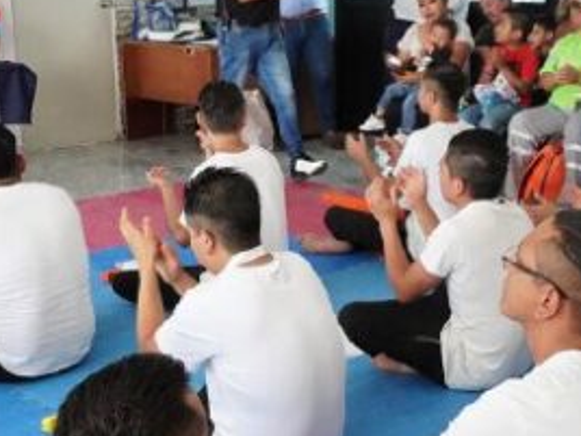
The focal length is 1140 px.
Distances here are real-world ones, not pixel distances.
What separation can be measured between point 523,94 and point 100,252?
2.79 m

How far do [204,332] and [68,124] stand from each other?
21.0ft

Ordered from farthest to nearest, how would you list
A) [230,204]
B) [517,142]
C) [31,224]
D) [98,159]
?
[98,159], [517,142], [31,224], [230,204]

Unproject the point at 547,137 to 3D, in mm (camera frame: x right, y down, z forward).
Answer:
(1445, -445, 6491)

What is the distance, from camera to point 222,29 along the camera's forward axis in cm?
786

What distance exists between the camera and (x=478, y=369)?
12.6 ft

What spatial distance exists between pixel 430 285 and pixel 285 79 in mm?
4235

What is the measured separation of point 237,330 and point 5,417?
1.31 m

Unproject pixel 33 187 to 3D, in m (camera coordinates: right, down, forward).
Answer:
(-0.86, -0.10, 3.85)

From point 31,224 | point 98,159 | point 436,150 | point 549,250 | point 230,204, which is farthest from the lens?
point 98,159

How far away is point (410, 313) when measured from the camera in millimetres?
4060

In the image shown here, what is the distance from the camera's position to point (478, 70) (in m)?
7.60

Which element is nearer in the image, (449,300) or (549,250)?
(549,250)

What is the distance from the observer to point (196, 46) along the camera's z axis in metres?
8.56

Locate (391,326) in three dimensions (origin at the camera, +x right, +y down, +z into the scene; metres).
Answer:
(0.36, 0.39, 4.05)

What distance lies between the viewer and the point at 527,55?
23.1 ft

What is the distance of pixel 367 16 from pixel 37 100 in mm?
2636

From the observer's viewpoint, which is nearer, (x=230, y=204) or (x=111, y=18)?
(x=230, y=204)

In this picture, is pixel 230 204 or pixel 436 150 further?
pixel 436 150

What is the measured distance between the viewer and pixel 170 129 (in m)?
9.55

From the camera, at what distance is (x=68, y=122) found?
8.98 meters

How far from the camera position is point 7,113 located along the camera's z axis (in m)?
6.90

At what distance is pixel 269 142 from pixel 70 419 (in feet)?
22.8
